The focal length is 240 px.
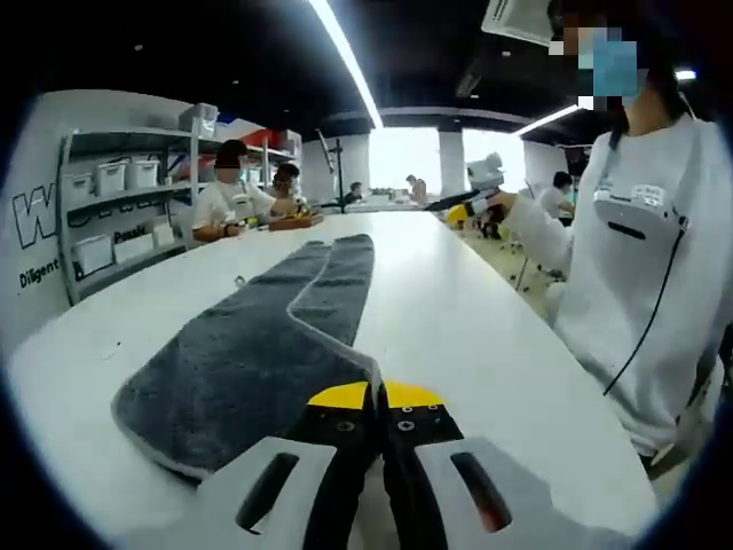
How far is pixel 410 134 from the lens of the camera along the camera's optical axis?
5.443m

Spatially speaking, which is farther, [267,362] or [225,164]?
[225,164]

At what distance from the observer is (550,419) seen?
0.120m

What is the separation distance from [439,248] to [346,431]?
63.4 centimetres

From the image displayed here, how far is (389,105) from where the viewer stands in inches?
175.27

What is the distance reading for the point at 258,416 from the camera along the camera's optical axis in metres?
0.144

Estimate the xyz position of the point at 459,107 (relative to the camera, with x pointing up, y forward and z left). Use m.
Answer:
(3.843, 4.345, -2.025)

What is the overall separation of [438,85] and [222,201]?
4.364 metres

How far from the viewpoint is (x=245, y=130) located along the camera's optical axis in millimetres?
3508

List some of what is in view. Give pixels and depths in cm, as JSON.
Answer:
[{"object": "long white table", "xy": [481, 343], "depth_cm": 23.3}]

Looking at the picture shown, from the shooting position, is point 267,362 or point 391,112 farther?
point 391,112

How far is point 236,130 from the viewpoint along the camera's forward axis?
10.680 ft

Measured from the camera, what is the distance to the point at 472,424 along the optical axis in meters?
0.138

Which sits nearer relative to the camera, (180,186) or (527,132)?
(180,186)

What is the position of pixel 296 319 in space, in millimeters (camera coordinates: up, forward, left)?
(-55, 288, 94)

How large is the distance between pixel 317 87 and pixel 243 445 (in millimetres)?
4553

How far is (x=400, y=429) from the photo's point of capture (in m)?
0.072

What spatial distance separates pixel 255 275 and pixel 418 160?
6003 mm
